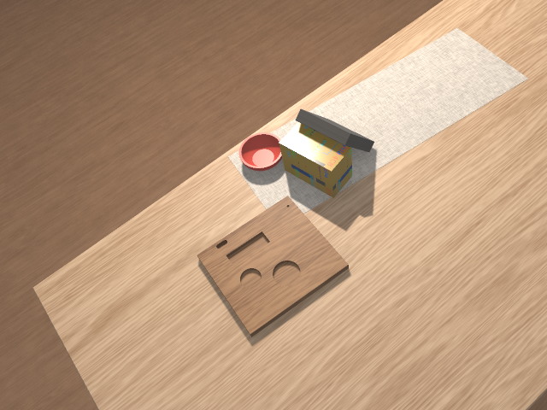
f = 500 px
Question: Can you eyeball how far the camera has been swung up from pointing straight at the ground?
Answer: 33°.

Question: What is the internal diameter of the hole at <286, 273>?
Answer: 1.8 inches.

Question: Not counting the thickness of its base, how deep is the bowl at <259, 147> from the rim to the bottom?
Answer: 1.0 inches.

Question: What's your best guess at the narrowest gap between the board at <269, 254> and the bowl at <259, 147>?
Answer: 2.7 inches.

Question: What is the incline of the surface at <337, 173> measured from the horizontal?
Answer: 90°.

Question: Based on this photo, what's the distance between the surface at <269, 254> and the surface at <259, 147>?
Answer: 9.6 inches.

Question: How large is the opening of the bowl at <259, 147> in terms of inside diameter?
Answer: 3.1 inches.

